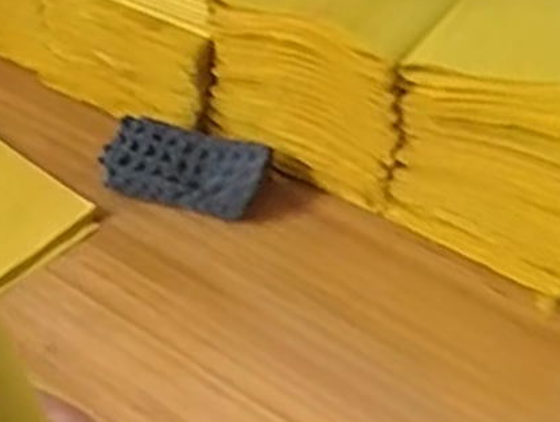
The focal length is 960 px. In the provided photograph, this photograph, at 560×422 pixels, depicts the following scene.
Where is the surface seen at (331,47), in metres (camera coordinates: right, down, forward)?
(0.030, -0.093, 0.547)

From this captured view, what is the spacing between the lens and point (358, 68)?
541 millimetres

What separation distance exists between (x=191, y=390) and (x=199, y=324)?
4.4 centimetres

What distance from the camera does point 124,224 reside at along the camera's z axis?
0.600 m

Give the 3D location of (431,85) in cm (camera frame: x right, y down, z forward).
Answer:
(8.3, -6.9, 52.8)

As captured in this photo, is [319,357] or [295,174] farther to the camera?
[295,174]

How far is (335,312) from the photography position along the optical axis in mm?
554

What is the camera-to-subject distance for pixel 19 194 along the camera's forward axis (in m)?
0.593

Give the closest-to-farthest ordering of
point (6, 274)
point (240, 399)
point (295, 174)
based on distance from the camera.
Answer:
point (240, 399)
point (6, 274)
point (295, 174)

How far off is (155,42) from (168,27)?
1.7cm

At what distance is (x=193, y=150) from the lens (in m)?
0.625

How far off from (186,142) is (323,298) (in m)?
0.145

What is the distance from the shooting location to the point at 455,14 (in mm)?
562

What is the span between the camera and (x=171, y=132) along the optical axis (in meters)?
0.627

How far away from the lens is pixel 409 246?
1.948ft

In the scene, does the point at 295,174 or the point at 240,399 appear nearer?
the point at 240,399

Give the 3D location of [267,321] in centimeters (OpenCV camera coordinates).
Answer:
(-0.8, 6.3, 55.1)

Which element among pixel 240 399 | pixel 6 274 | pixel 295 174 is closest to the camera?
pixel 240 399

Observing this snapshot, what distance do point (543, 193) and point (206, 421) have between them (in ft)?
0.717

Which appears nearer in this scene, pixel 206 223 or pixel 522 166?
pixel 522 166

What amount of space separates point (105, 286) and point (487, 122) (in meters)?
0.239

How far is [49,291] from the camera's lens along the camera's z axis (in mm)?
568

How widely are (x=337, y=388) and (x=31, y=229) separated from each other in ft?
0.688
